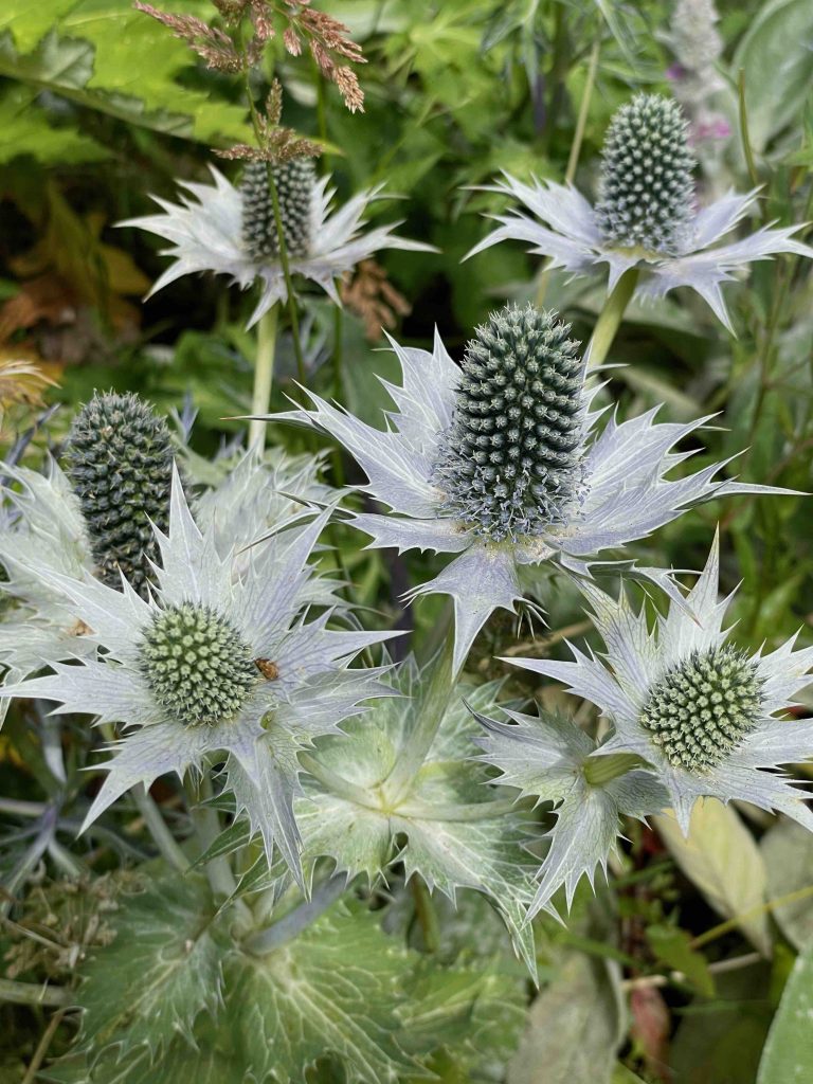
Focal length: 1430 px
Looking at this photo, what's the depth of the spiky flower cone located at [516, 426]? ~0.240 m
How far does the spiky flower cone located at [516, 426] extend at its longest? ~0.040 m
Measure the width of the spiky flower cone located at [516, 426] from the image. ~0.021 m
